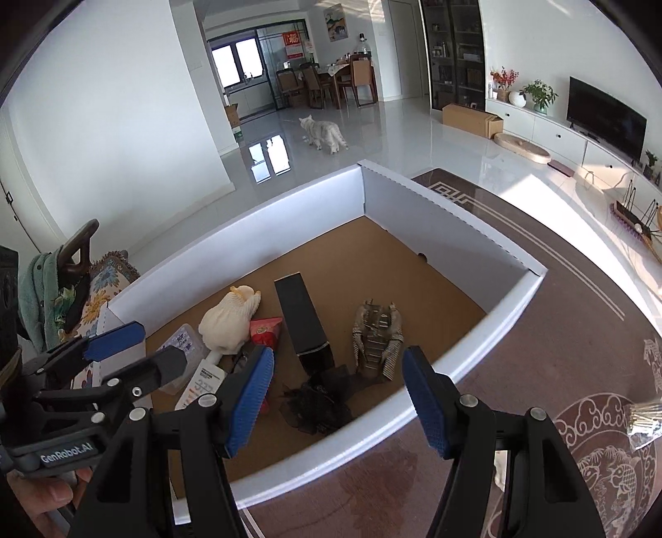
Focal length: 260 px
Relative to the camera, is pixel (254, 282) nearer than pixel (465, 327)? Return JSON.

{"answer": false}

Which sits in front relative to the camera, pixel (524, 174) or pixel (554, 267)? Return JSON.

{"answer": "pixel (554, 267)"}

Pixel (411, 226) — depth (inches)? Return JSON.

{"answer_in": 13}

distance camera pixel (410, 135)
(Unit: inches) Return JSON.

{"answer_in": 85}

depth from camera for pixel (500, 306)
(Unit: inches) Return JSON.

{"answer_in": 7}

